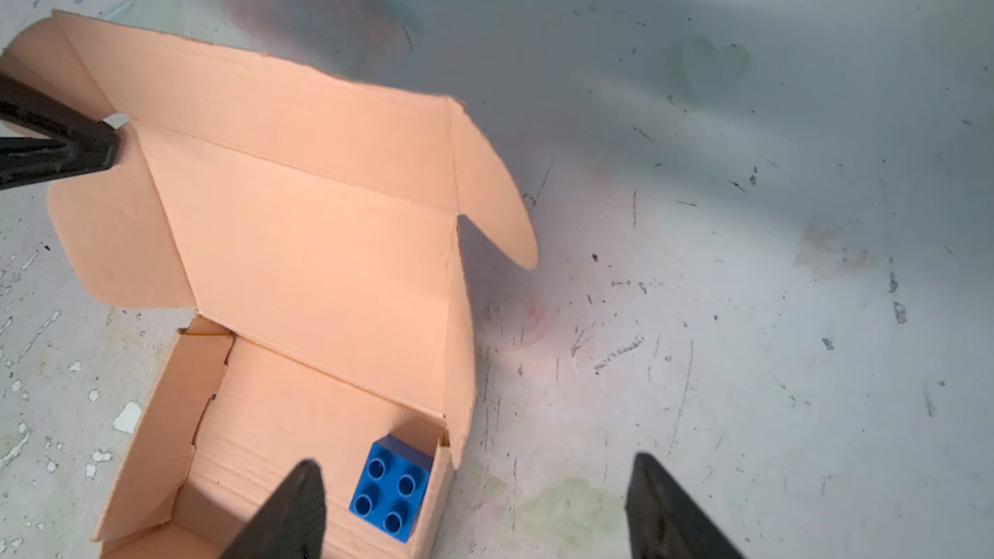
* **gap fingertips the small blue brick:** 15.1 cm
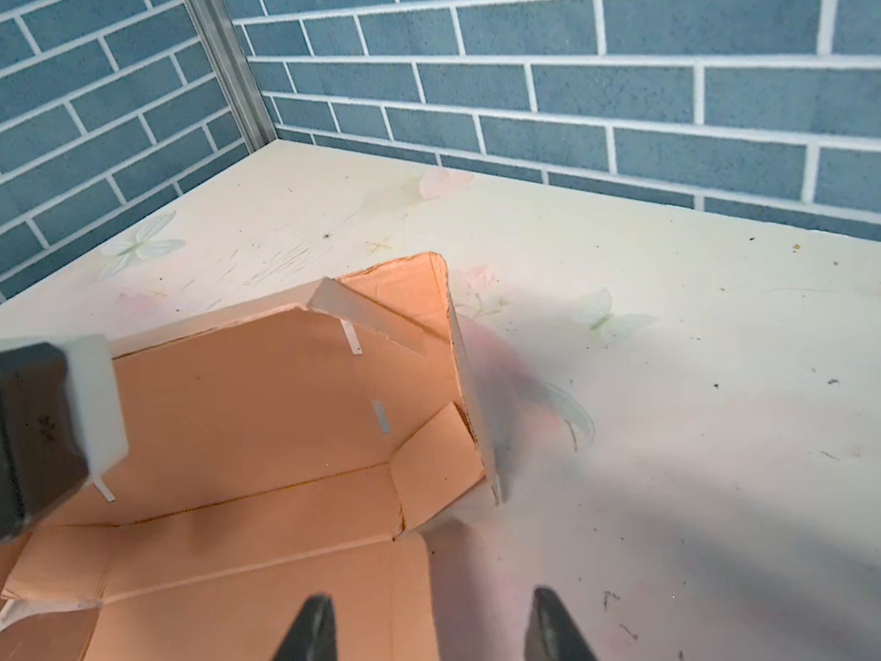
* **gap fingertips the box seen at (262, 408):** 17.6 cm
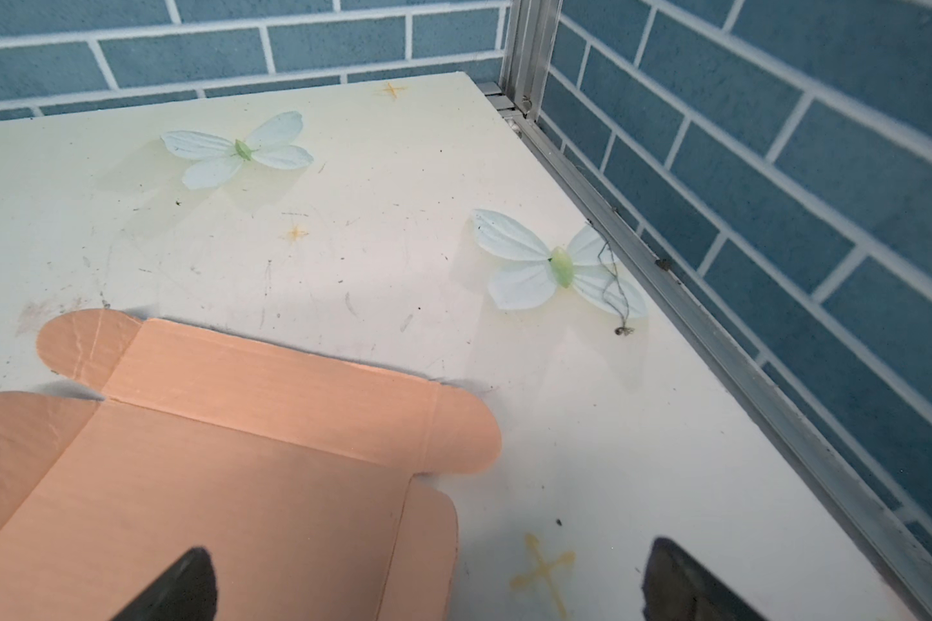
* **gap fingertips the paper box seen at (208, 467):** 12.0 cm
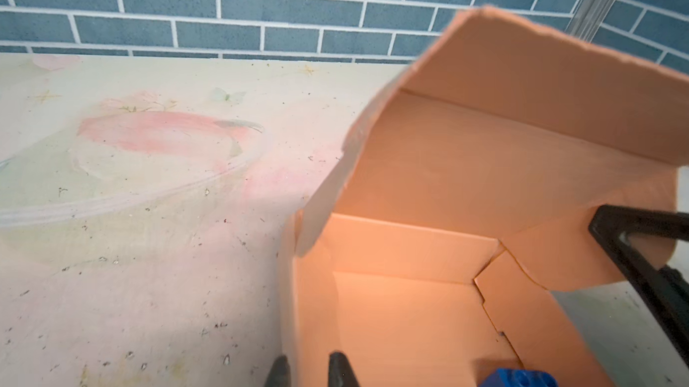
* **gap fingertips the paper box seen at (411, 329):** 13.9 cm
